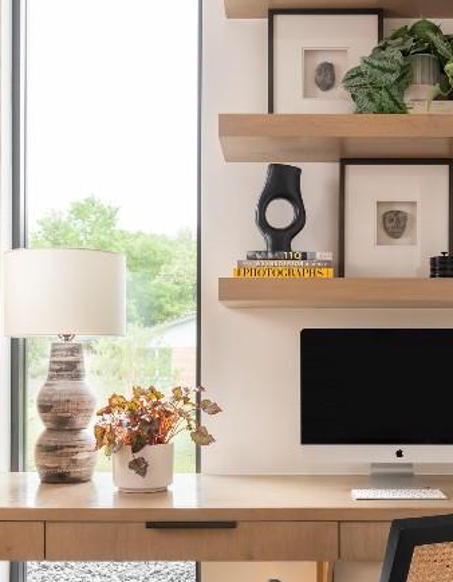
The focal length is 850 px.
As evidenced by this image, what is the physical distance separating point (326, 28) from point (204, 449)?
57.4 inches

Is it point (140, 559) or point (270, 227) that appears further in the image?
point (270, 227)

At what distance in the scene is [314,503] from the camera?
2269mm

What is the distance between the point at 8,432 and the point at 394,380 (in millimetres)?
1343

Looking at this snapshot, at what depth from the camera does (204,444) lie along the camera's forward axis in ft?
8.10

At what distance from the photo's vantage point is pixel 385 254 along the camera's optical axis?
9.11ft

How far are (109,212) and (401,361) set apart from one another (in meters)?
1.16

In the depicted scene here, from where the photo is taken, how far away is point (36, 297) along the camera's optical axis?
2567 mm

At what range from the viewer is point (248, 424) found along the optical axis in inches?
112

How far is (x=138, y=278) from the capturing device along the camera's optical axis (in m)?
3.02

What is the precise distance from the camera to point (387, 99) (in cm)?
258

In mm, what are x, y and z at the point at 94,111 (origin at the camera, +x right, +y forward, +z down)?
(-469, 3085, -636)

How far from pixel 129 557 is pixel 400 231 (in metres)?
1.34

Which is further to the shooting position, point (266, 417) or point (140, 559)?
point (266, 417)

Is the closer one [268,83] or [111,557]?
[111,557]

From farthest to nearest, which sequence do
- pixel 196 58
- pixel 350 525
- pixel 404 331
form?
pixel 196 58, pixel 404 331, pixel 350 525

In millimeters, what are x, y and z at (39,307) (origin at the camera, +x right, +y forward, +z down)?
(-556, 2563, 51)

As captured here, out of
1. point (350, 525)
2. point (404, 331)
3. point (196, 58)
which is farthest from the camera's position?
point (196, 58)

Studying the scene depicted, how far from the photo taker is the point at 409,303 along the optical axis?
2.80m

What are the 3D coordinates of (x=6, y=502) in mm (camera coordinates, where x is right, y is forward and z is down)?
(-602, 2334, 578)

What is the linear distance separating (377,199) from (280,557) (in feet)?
3.99

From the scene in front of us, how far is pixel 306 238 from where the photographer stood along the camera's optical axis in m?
2.88

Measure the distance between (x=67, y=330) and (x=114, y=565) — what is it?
0.93 m
